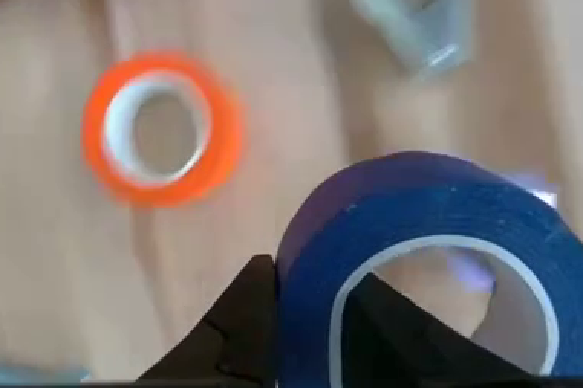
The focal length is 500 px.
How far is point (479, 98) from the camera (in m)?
0.203
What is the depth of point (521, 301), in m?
0.097
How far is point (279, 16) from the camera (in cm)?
21.3
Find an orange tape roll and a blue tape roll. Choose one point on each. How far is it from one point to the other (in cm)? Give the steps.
Orange tape roll: at (156, 74), depth ~ 20.0 cm
Blue tape roll: at (409, 202), depth ~ 8.7 cm
Gap in the image plane ~ 8.3 cm
Depth gap = 20.0 - 8.7 = 11.3 cm
Total distance = sqrt(gap in the image plane**2 + depth gap**2) = sqrt(8.3**2 + 11.3**2) = 14.0 cm
